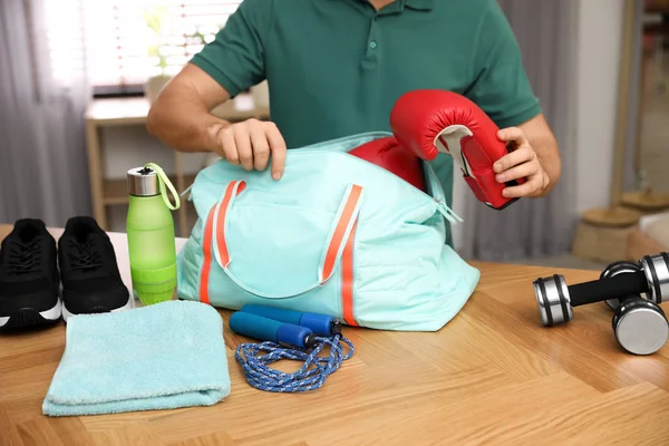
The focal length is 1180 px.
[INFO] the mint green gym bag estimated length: 0.47 m
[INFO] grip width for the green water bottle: 0.08 m
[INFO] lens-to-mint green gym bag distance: 1.90 m
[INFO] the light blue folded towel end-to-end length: 0.26 m
